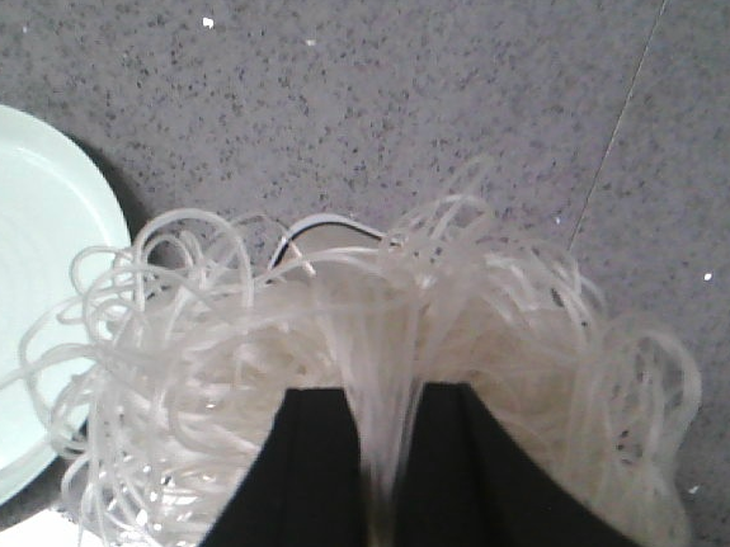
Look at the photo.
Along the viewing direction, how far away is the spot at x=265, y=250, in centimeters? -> The camera is 28.0 cm from the spot at x=265, y=250.
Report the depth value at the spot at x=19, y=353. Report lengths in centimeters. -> Depth: 25.6 cm.
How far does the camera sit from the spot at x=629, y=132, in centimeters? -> Close to 31.0 cm.
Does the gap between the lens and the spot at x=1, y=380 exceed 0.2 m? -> Yes
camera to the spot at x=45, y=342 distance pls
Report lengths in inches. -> It's 10.1 in away.
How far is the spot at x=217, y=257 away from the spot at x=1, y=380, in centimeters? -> The distance is about 9.7 cm.
